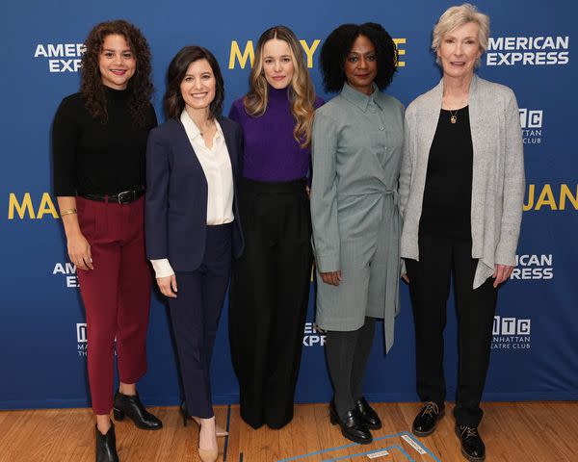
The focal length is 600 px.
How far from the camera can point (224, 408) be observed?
2934 millimetres

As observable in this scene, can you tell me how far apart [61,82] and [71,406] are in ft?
5.14

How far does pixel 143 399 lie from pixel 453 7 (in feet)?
7.56

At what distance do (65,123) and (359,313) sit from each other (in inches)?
52.8

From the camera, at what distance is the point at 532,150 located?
2.78 metres

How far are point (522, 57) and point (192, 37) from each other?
148 centimetres

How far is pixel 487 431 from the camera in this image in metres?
2.70

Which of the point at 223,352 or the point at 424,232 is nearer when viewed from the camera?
the point at 424,232

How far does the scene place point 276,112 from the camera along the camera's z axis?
233cm

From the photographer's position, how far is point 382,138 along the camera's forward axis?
2285 mm

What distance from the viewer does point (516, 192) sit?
2289 mm

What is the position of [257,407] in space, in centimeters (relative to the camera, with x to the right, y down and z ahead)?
(-14, 79, 266)

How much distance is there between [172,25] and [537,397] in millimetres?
2503

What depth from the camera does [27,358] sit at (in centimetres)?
291

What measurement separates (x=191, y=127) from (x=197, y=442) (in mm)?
1376

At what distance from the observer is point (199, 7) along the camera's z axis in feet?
8.54

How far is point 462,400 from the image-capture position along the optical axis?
2570 millimetres

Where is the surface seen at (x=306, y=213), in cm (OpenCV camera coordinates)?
(7, -7, 242)

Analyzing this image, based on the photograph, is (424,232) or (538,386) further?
(538,386)

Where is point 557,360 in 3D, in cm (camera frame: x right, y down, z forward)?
(134, 65, 298)

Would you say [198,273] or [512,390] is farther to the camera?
[512,390]
